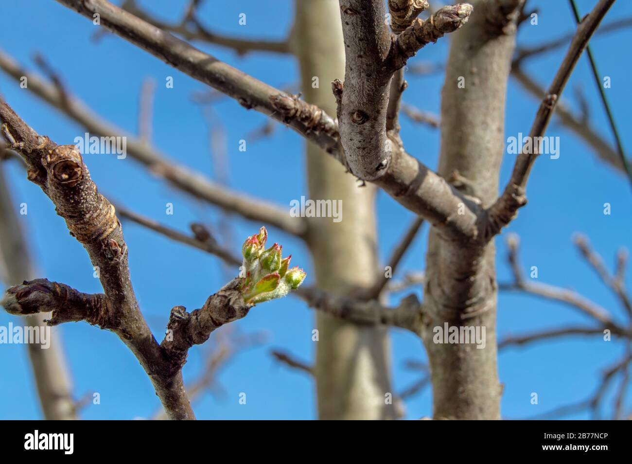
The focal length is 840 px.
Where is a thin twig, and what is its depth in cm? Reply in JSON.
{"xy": [292, 362], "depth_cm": 74.0}
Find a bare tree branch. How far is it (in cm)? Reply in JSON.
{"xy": [557, 335], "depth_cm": 75.1}
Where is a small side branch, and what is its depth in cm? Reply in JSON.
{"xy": [366, 309], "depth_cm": 67.4}
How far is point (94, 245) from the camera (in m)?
0.398
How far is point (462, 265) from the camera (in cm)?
54.8
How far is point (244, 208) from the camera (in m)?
0.834
